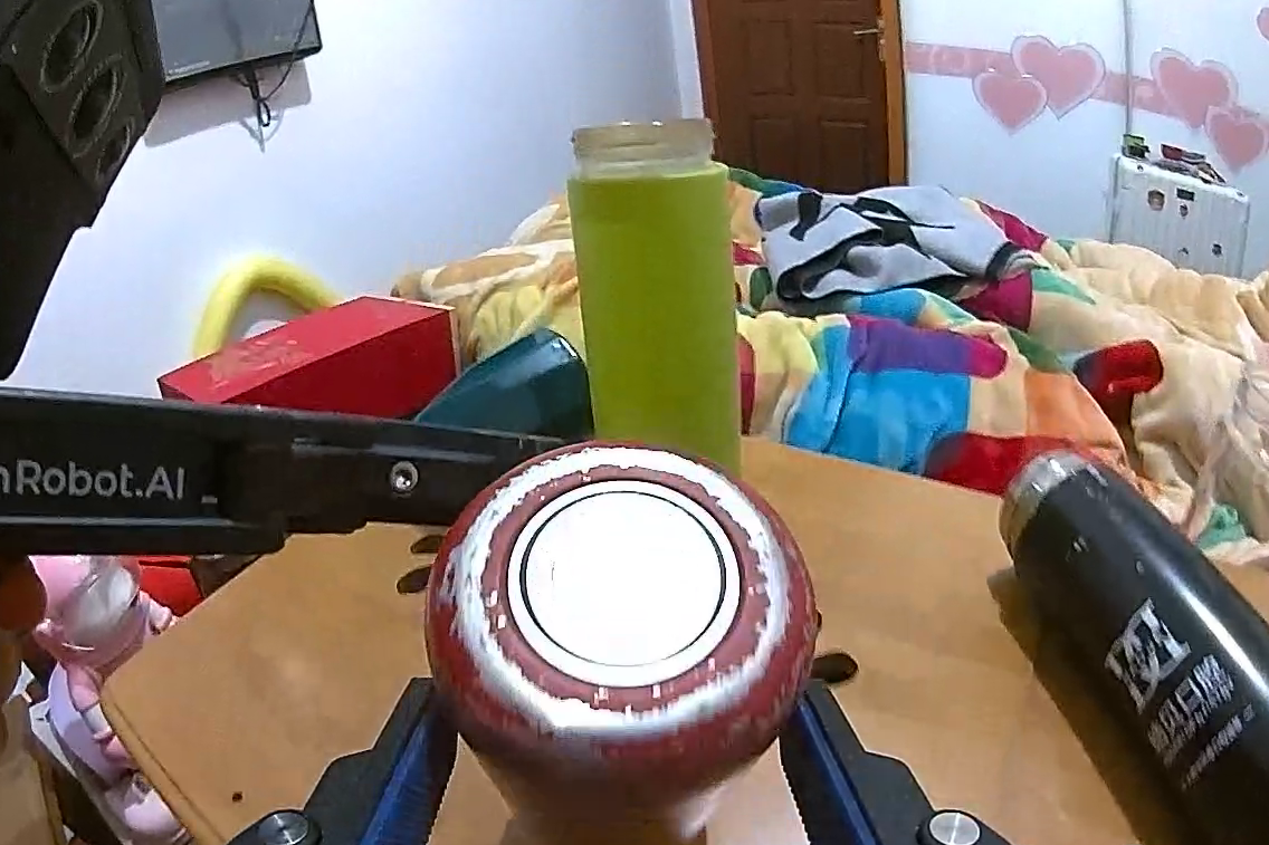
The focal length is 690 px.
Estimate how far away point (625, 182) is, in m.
0.22
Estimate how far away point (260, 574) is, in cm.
33.2
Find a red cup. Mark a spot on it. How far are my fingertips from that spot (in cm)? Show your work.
Where the fingertips would meet: at (614, 715), depth ≈ 12.9 cm
Red cup: at (622, 617), depth ≈ 9.5 cm
Forward = object depth − fingertip depth = 9.5 − 12.9 = -3.4 cm
Right of the fingertips ≈ 0.1 cm
Down from the fingertips ≈ -2.4 cm
Total distance = √(forward² + right² + down²) = √((-3.4)² + 0.1² + (-2.4)²) = 4.2 cm
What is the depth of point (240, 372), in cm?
56.0
